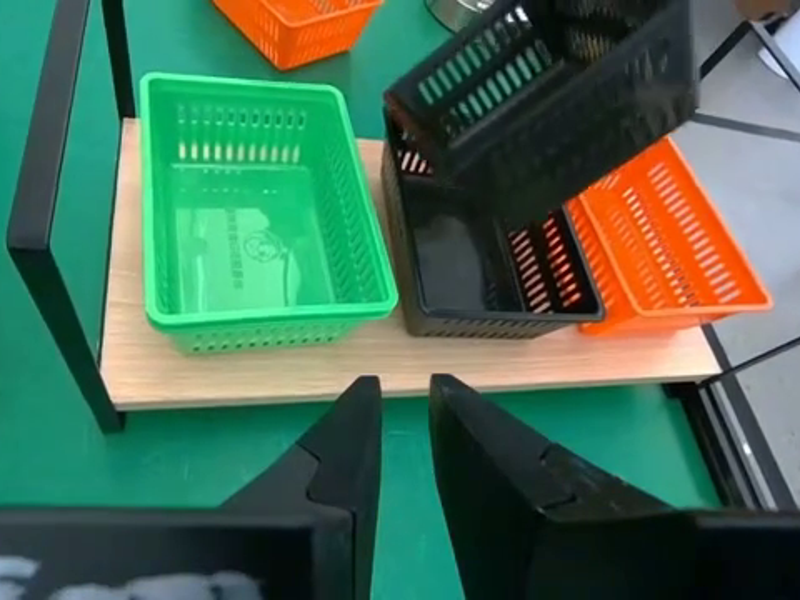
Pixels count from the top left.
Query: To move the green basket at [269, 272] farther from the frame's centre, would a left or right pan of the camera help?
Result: Right
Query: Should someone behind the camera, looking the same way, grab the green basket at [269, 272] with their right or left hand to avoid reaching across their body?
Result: Left
